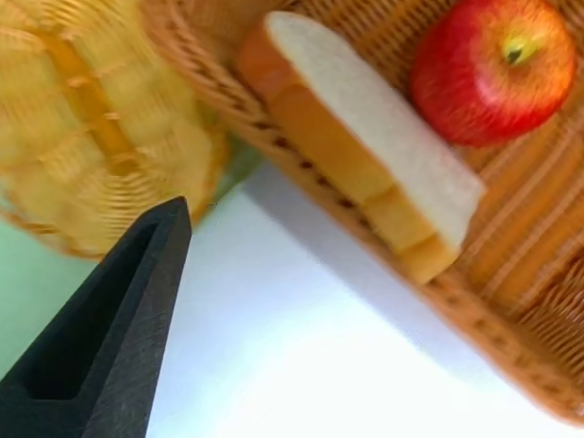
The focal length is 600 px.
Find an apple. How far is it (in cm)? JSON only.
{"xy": [494, 66], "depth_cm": 28.0}
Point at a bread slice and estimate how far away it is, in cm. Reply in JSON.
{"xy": [352, 125], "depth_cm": 24.3}
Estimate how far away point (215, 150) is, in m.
0.285
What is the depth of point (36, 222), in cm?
26.2
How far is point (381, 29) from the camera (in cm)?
34.5
